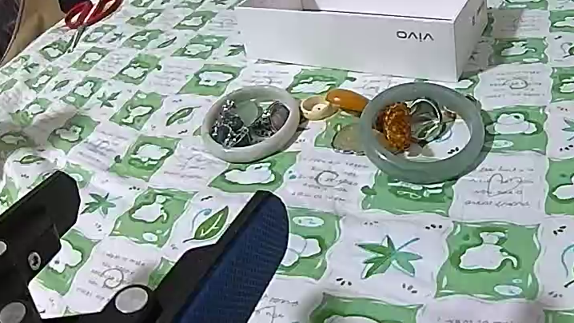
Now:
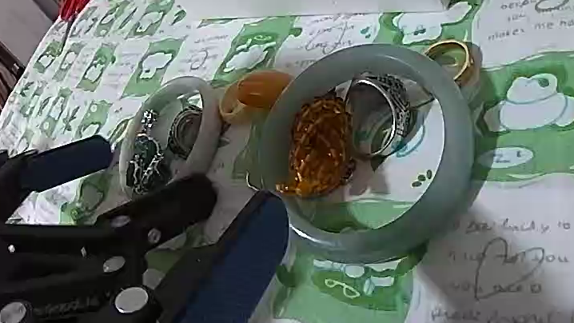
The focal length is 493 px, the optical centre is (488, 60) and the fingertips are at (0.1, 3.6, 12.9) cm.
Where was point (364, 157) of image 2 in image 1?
[414, 140]
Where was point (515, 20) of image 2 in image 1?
[498, 91]
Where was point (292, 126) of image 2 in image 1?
[379, 116]
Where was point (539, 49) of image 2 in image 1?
[513, 104]
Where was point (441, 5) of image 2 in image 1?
[455, 79]
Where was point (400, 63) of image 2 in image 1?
[446, 94]
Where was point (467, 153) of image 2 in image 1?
[481, 140]
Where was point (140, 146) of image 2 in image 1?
[223, 120]
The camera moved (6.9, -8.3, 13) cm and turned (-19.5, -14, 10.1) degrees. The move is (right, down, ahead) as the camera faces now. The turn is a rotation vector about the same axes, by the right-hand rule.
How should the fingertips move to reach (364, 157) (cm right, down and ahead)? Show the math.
Match in image 1: (414, 140)
Lens distortion: small
With the camera's turn undone = (414, 140) rotated by (19.5, 14, -10.1) degrees = (536, -28)
Disparity in y = -28 − 157 = -185 px
Pixels from centre = -28 − 60 = -88 px
Depth = (focal length × move down − pixels from centre × move ahead) ÷ disparity = (493 × (-8.3) − (-88) × 13) ÷ (-185) = (-4091.9 − (-1144)) ÷ (-185) = -2947.9 ÷ (-185) = 15.9 cm
Right of the camera ≈ -4.2 cm
Down from the camera ≈ 3.2 cm
From the fingertips = (right, down, depth) − fingertips = (-4.2, 3.2, 15.9) − (0.1, 3.6, 12.9) = (-4.3, -0.4, 3.0) cm
If I closed now, would that point be between the fingertips? no
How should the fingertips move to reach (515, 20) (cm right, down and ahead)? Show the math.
Match in image 1: (498, 91)
Lens distortion: small
With the camera's turn undone = (498, 91) rotated by (19.5, 14, -10.1) degrees = (615, -96)
Disparity in y = -96 − 20 = -116 px
Pixels from centre = -96 − 60 = -156 px
Depth = (focal length × move down − pixels from centre × move ahead) ÷ disparity = (493 × (-8.3) − (-156) × 13) ÷ (-116) = (-4091.9 − (-2028)) ÷ (-116) = -2063.9 ÷ (-116) = 17.8 cm
Right of the camera = (x − centre x) × depth ÷ focal length = (515 − 488) × 17.8 ÷ 493 = 1.0 cm
Down from the camera = (y − centre y) × depth ÷ focal length = (20 − 60) × 17.8 ÷ 493 = -1.4 cm
From the fingertips = (right, down, depth) − fingertips = (1.0, -1.4, 17.8) − (0.1, 3.6, 12.9) = (0.9, -5.0, 4.9) cm
If I closed now, would that point be between the fingertips? no
